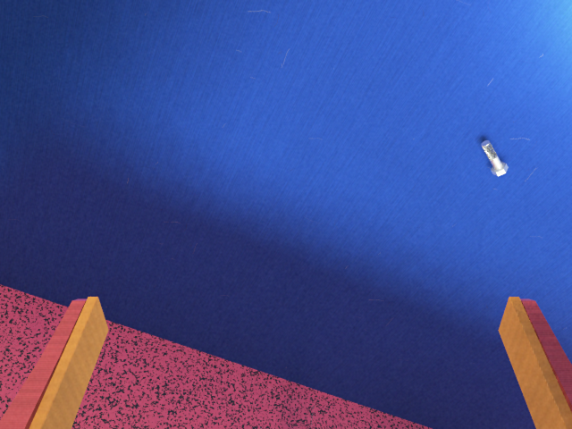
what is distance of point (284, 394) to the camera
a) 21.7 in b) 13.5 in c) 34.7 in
a)
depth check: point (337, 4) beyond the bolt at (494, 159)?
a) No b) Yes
a)
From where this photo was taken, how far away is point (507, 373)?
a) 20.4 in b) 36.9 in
a)
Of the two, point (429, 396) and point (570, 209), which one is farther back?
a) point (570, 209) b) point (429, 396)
b)
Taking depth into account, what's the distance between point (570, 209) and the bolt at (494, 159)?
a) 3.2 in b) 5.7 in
a)
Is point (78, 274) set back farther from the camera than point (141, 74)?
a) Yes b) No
a)
